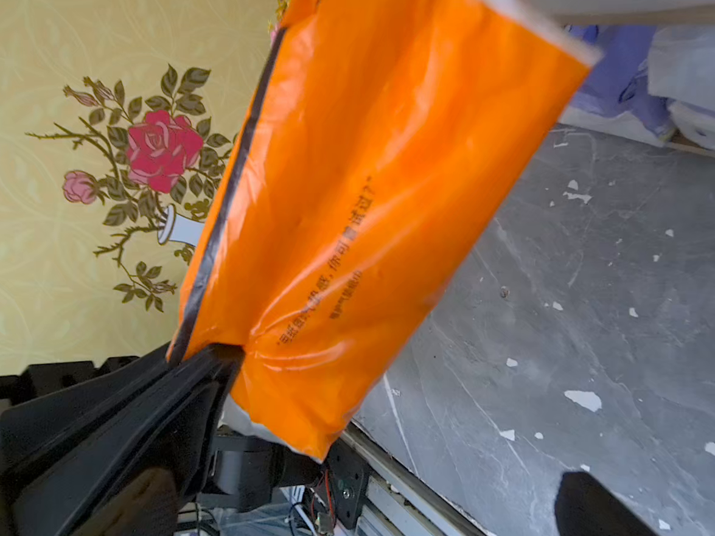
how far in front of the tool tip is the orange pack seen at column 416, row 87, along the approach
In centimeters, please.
4.5 centimeters
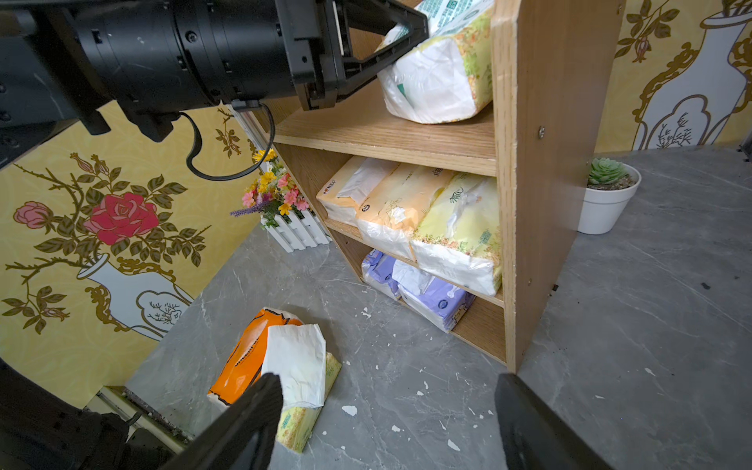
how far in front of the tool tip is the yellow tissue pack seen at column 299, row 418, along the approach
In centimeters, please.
16.1 centimeters
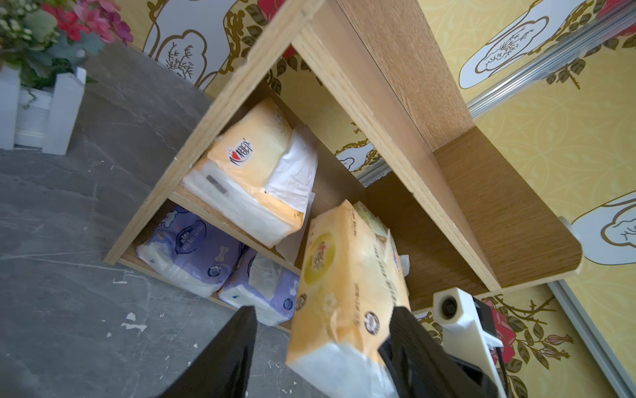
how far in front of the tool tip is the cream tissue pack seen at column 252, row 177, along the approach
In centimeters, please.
10.5 centimeters
